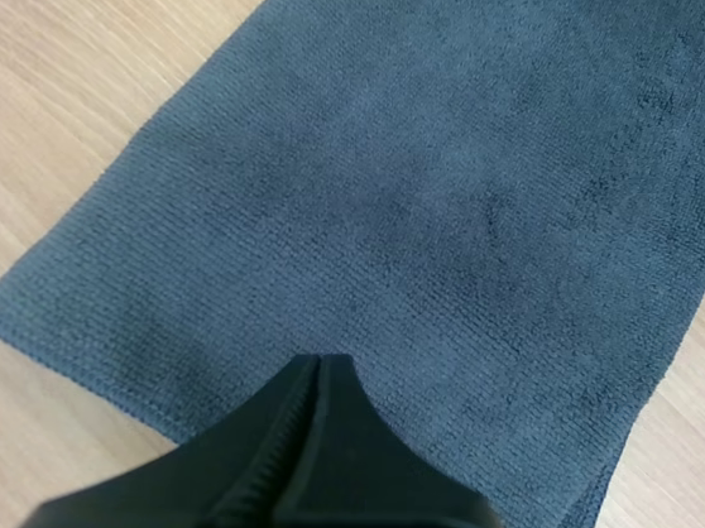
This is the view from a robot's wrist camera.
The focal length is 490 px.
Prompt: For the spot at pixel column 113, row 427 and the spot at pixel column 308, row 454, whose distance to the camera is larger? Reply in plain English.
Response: The spot at pixel column 113, row 427.

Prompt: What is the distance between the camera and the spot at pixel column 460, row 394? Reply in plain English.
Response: The camera is 16.0 centimetres from the spot at pixel column 460, row 394.

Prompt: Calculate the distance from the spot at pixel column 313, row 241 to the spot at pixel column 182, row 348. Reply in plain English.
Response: My estimate is 5.3 centimetres.

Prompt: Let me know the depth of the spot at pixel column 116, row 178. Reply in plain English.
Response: The depth is 16.3 centimetres.

